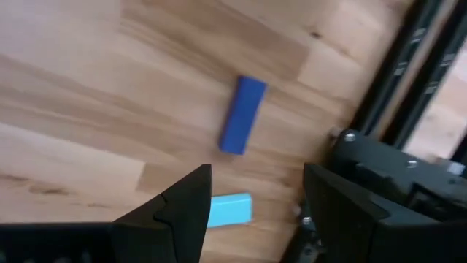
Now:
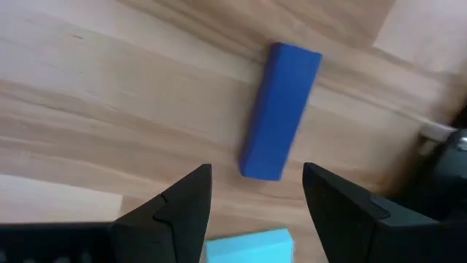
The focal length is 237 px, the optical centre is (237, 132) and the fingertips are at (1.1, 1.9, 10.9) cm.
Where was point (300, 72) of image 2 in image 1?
[255, 94]
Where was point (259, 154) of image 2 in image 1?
[231, 137]
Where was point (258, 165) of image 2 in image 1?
[231, 145]
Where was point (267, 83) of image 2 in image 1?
[236, 98]
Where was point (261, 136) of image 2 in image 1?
[232, 127]
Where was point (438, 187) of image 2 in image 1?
[338, 165]
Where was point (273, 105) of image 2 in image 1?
[239, 109]
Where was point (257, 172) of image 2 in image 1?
[230, 149]
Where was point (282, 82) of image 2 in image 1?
[244, 97]
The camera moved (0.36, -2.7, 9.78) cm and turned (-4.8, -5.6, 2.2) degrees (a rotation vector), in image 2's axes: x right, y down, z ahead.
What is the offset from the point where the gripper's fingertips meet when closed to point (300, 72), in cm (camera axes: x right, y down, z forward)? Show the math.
Same point in image 1: (255, 94)
Lens distortion: small
Corrected for the turn = (255, 94) rotated by (4.8, 5.6, -2.2) degrees = (277, 72)
Parallax in x = 277 - 300 = -23 px
Pixels from centre = 277 - 237 = 40 px
Depth = (focal length * move right - pixels from centre * move ahead) / parallax = (237 * 0.36 - 40 * 9.78) / (-23) = (85.32 - 391.2) / (-23) = -305.88 / (-23) = 13.3 cm
Right of the camera = (x - centre x) * depth / focal length = (300 - 237) * 13.3 / 237 = 3.5 cm
Down from the camera = (y - centre y) * depth / focal length = (72 - 132) * 13.3 / 237 = -3.4 cm
Offset = (right, down, depth) - fingertips = (3.5, -3.4, 13.3) - (1.1, 1.9, 10.9) = (2.4, -5.3, 2.4) cm
If I closed now, would that point be between the fingertips? no
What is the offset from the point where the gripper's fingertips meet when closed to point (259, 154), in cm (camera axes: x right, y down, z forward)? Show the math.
Same point in image 1: (231, 137)
Lens distortion: small
Corrected for the turn = (231, 137) rotated by (4.8, 5.6, -2.2) degrees = (254, 117)
Parallax in y = 117 - 154 = -37 px
Pixels from centre = 117 - 132 = -15 px
Depth = (focal length * move down - pixels from centre * move ahead) / parallax = (237 * (-2.7) - (-15) * 9.78) / (-37) = (-639.9 - (-146.7)) / (-37) = -493.2 / (-37) = 13.3 cm
Right of the camera = (x - centre x) * depth / focal length = (259 - 237) * 13.3 / 237 = 1.2 cm
Down from the camera = (y - centre y) * depth / focal length = (154 - 132) * 13.3 / 237 = 1.2 cm
Offset = (right, down, depth) - fingertips = (1.2, 1.2, 13.3) - (1.1, 1.9, 10.9) = (0.1, -0.7, 2.4) cm
If I closed now, would that point be between the fingertips? no
